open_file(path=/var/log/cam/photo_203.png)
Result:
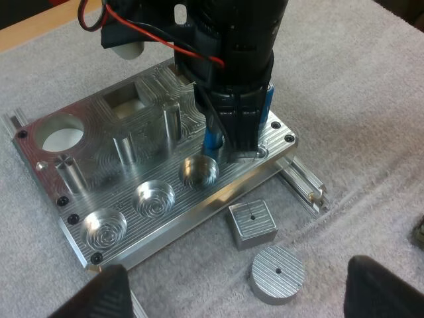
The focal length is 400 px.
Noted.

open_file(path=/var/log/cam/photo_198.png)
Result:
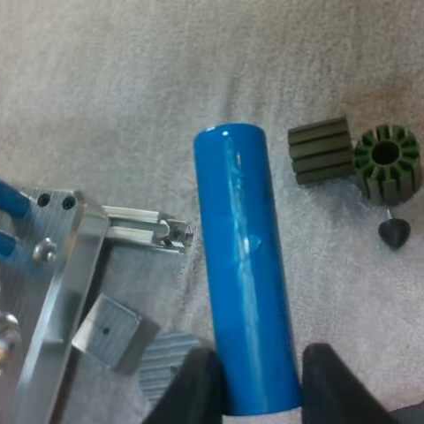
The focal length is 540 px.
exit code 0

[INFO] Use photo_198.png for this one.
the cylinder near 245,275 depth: 10.1 centimeters
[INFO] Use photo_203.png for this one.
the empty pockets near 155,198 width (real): 4.0 centimeters
